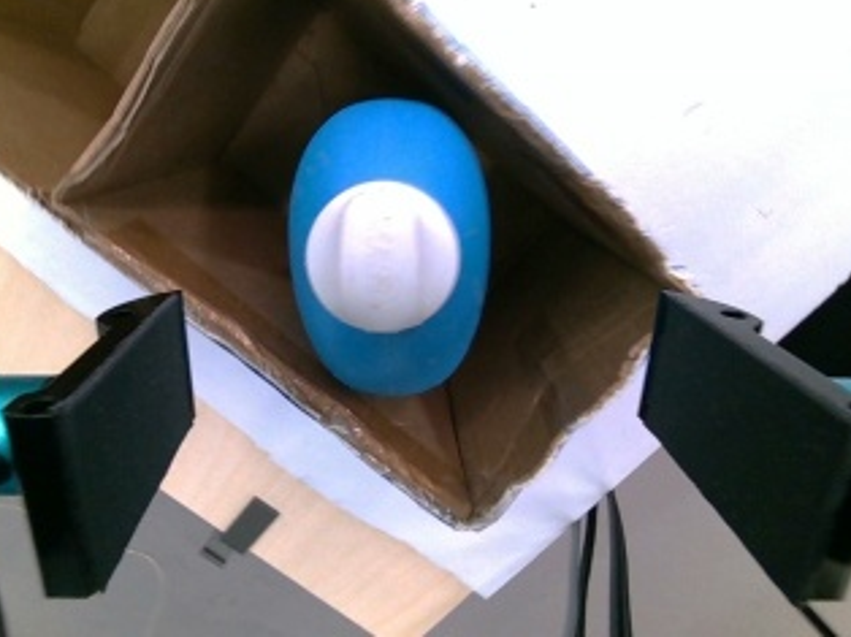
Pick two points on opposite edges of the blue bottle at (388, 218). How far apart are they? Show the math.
Physical size ~ 7.9 cm
Edges: (388, 101), (388, 394)
Apparent size = 394 - 101 = 293 px
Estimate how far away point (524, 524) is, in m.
0.370
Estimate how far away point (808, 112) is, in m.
0.288
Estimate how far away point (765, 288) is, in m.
0.315
